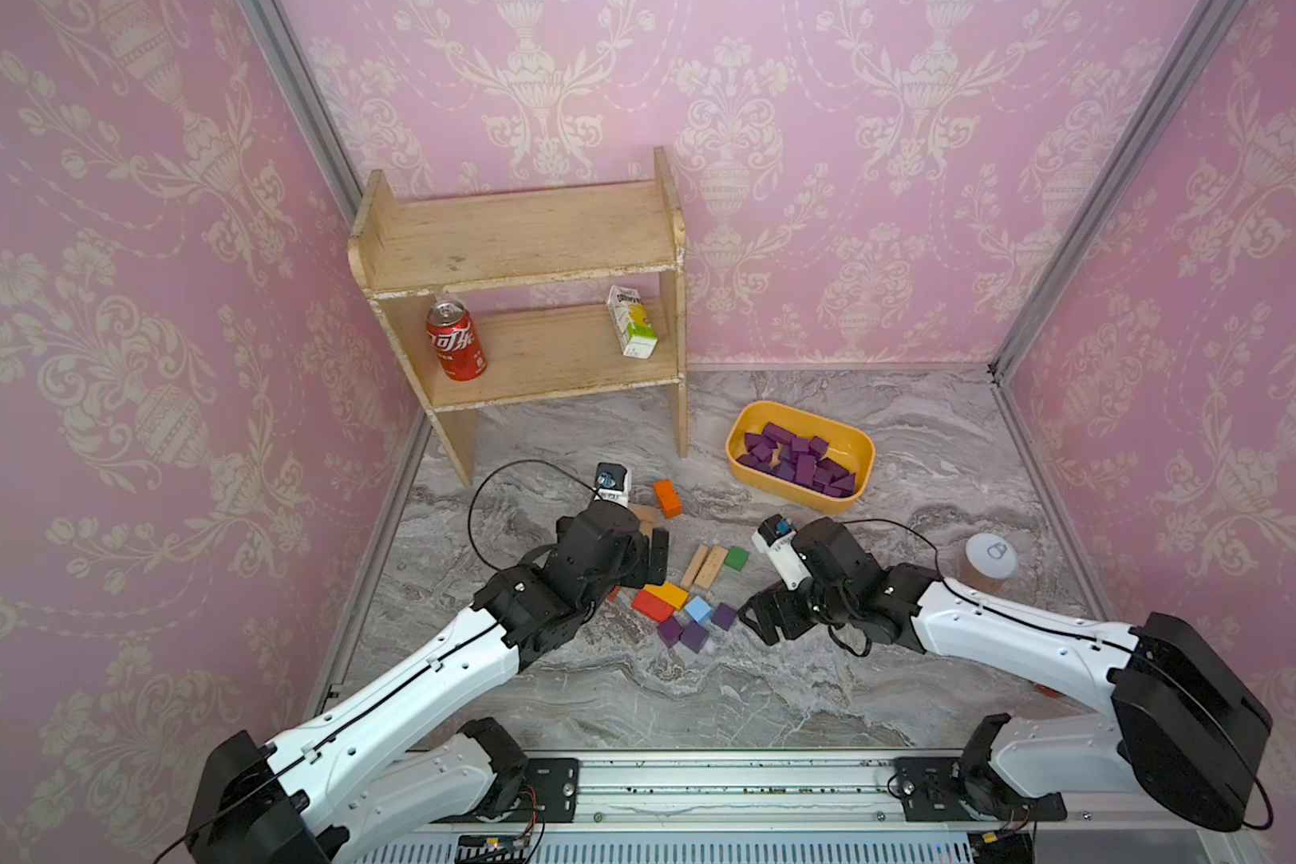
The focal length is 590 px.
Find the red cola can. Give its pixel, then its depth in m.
(452, 333), 0.839 m
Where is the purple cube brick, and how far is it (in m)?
(693, 636), 0.862 m
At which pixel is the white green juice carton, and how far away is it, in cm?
(636, 337), 90.6 cm
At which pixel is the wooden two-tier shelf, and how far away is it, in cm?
(505, 298), 113.3 cm
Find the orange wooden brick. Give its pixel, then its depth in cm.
(671, 506), 99.9 cm
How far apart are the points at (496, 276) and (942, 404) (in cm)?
87.5
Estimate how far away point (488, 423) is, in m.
1.143
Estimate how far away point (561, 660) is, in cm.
86.0
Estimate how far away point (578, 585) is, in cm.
57.4
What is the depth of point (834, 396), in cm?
118.8
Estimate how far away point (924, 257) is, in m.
1.056
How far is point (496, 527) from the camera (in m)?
0.998
